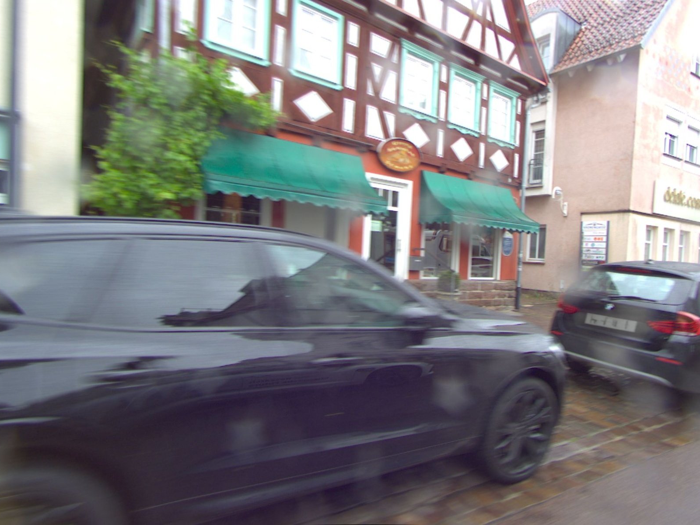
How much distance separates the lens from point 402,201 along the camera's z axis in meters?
9.45

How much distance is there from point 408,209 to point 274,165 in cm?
343

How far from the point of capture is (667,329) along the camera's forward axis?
4.32 m

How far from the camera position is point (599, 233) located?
42.3 feet

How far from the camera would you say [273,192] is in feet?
21.4

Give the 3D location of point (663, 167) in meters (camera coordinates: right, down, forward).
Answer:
(10.17, -2.96, 13.59)

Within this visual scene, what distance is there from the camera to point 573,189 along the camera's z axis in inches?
547

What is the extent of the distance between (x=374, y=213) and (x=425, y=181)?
1.83 metres

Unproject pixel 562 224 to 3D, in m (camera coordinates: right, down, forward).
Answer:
(7.12, -1.22, 14.17)

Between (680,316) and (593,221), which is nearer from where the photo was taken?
(680,316)

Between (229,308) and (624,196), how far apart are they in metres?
13.8

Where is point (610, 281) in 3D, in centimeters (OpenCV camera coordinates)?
(299, 21, 482)

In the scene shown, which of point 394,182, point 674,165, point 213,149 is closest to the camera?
point 213,149

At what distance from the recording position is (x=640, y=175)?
507 inches

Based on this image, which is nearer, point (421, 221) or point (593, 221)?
point (421, 221)

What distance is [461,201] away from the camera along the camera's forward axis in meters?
9.64

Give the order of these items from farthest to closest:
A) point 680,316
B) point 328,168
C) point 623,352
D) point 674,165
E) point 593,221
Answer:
point 674,165
point 593,221
point 328,168
point 623,352
point 680,316

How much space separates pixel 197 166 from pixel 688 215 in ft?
53.2

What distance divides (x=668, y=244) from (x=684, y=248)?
1133 mm

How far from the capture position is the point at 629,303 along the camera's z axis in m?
4.57

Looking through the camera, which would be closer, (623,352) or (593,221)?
(623,352)

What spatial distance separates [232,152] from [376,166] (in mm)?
3146

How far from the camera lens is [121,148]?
6131 millimetres
